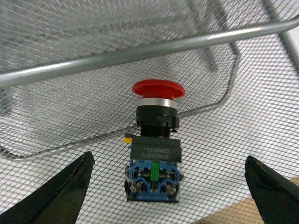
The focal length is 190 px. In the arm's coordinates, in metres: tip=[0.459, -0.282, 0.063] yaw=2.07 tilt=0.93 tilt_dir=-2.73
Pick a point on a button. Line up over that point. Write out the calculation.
Button: at (155, 140)
Spot straight below the gripper: (162, 156)
Offset right in the picture: about -0.004 m
Offset up in the picture: about 0.009 m
Picture right, in the arm's axes = (cos(yaw), sin(yaw)) = (cos(2.07), sin(2.07)) = (-0.479, 0.878)
Picture up, in the arm's axes = (-sin(yaw), cos(yaw)) = (-0.878, -0.479)
Move = offset right * picture right + offset up * picture up = -0.004 * (-0.479, 0.878) + 0.009 * (-0.878, -0.479) = (-0.006, -0.008) m
New position = tip + move = (0.459, -0.282) + (-0.006, -0.008) = (0.453, -0.290) m
Distance to move = sqrt((-0.006)^2 + (-0.008)^2) = 0.010 m
Lined up already (within 0.02 m)? 0.010 < 0.02, so yes
